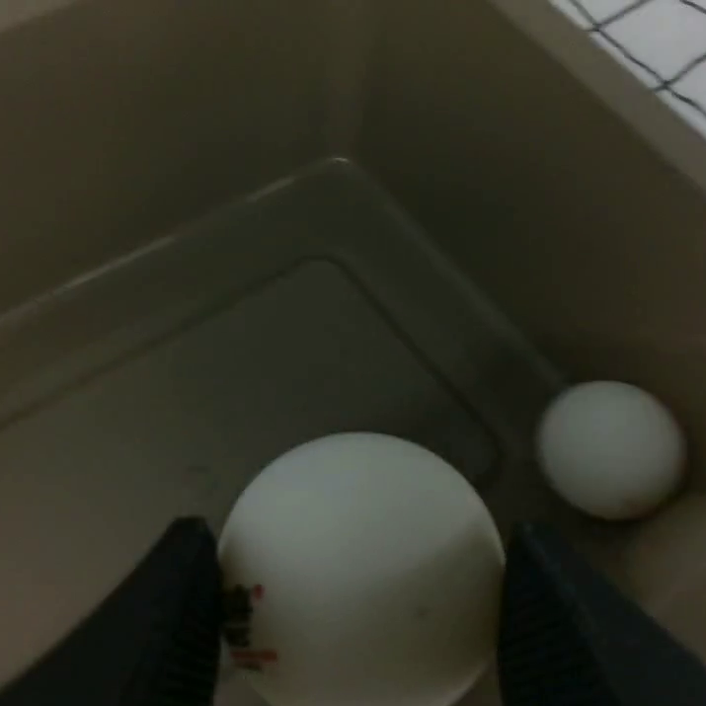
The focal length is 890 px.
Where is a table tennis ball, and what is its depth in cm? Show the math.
Pixel: (609, 435)
Opposite edges: (558, 396), (662, 500)
Span in pixels = √((662 − 558)² + (500 − 396)²) = 147 px
True span ≈ 4.1 cm
Distance = focal length × true span / span in pixels = 890 × 4.1 / 147 = 24.8 cm
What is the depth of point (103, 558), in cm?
25.6
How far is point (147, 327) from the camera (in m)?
0.294
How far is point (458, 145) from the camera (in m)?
0.271
